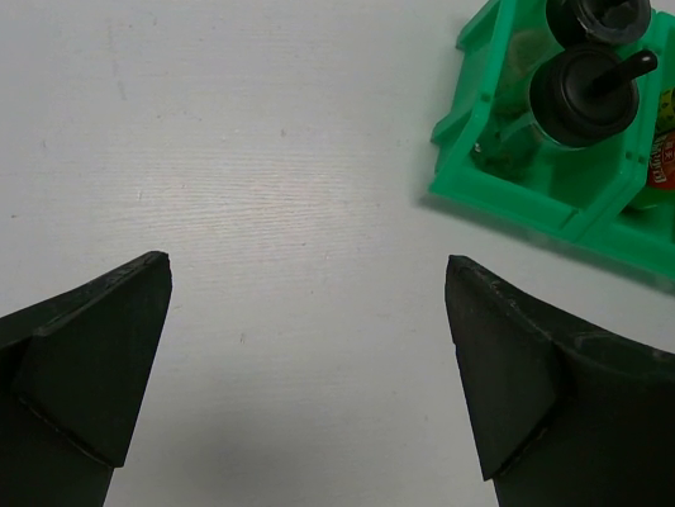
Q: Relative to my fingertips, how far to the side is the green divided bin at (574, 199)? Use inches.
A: Right by 7.6 in
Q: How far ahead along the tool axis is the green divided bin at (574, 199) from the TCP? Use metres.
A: 0.162 m
